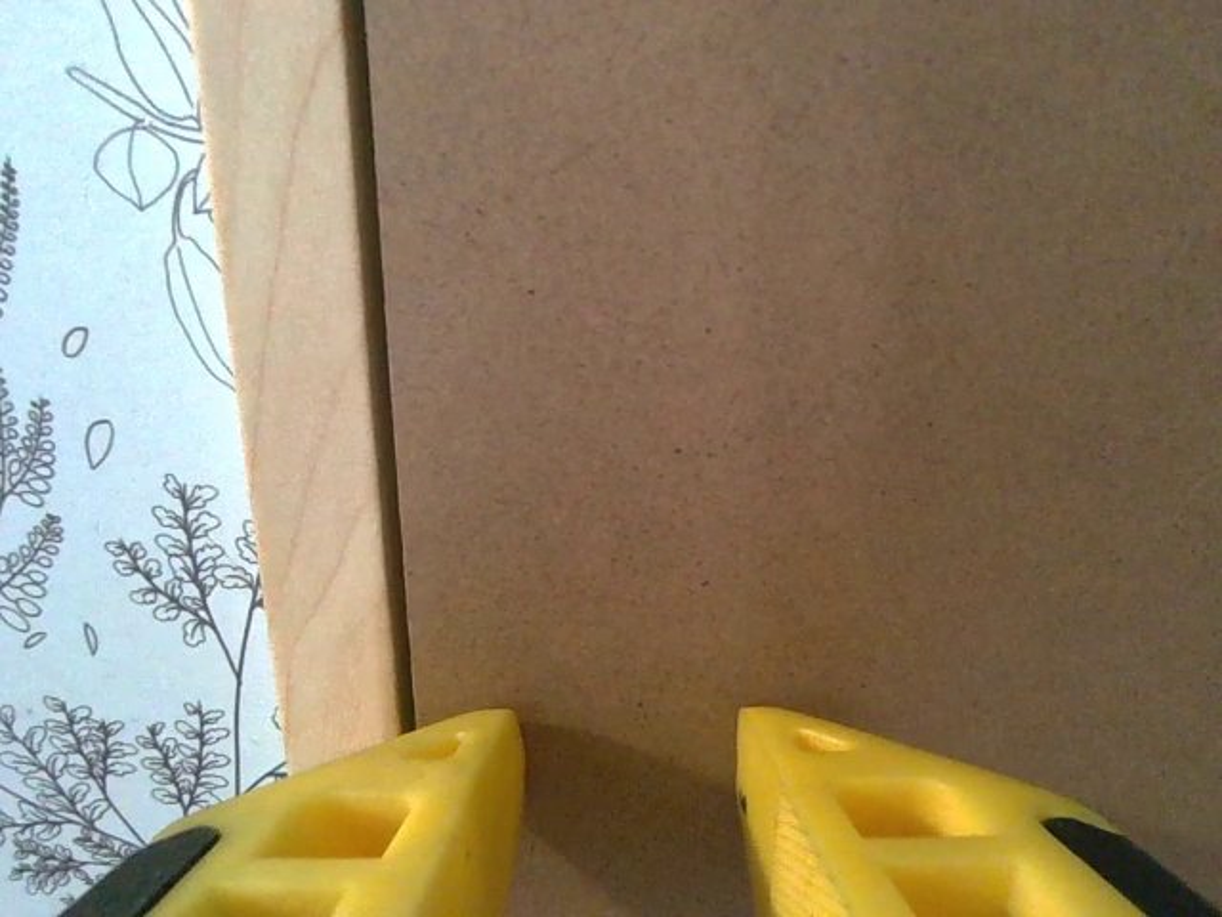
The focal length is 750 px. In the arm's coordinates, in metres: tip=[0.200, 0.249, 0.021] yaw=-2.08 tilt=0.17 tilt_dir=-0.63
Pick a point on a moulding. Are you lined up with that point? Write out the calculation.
Moulding: at (306, 381)
Spot straight below the gripper: (625, 733)
Offset right in the image ≈ -0.035 m
Offset up in the image ≈ 0.046 m
Image right, in the arm's axes = (cos(yaw), sin(yaw)) = (cos(-2.08), sin(-2.08)) = (-0.487, -0.873)
Image up, in the arm's axes = (-sin(yaw), cos(yaw)) = (0.873, -0.487)
Move = offset right × image right + offset up × image up = -0.035 × (-0.487, -0.873) + 0.046 × (0.873, -0.487) = (0.057, 0.008) m
Goal = tip + move = (0.200, 0.249) + (0.057, 0.008) = (0.257, 0.257) m
Distance to move = √(0.057² + 0.008²) = 0.058 m
Lined up (within 0.02 m)? 0.058 ≥ 0.02, so no
